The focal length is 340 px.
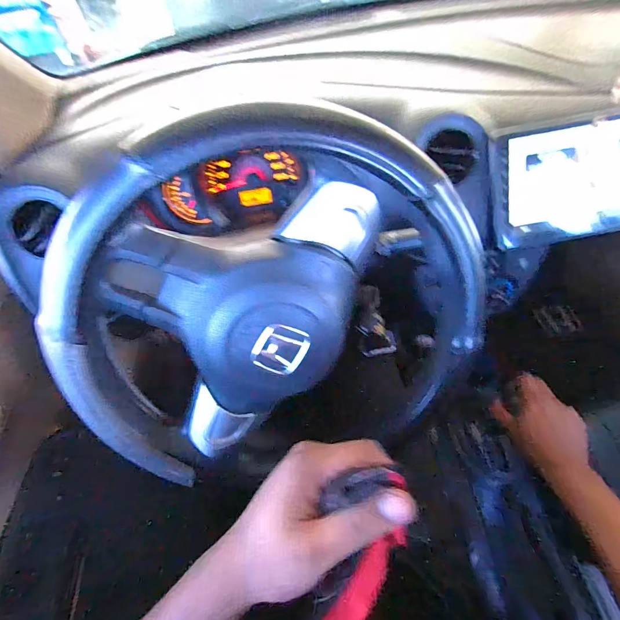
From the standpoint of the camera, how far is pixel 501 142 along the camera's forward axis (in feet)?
1.322

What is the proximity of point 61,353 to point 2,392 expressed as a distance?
246 millimetres

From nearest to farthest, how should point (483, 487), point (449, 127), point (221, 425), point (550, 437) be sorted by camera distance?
point (221, 425)
point (449, 127)
point (550, 437)
point (483, 487)

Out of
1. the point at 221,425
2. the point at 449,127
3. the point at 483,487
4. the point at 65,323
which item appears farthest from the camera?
the point at 483,487

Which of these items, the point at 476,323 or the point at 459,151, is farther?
the point at 459,151

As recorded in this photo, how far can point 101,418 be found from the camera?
293mm

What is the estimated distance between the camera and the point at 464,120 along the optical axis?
1.342ft

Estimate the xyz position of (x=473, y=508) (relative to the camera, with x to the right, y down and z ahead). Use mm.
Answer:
(267, 324, 555)

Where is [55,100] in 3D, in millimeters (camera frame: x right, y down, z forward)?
(-395, -325, 528)

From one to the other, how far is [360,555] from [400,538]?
26 mm

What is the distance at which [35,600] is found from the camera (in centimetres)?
40.3

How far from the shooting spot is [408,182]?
247 millimetres

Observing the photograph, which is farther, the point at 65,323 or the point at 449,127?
the point at 449,127

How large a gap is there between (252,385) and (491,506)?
1.553 ft

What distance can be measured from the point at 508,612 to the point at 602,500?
0.213 metres

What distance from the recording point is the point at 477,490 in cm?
56.8

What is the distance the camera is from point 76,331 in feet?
0.854

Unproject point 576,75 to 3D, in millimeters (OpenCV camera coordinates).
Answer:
(359, -317, 459)

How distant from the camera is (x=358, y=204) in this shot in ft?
0.857

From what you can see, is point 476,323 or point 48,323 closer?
point 48,323

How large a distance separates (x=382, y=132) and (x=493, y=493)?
0.579 m

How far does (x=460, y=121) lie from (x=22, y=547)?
2.422 feet

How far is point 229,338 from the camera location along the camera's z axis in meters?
0.287
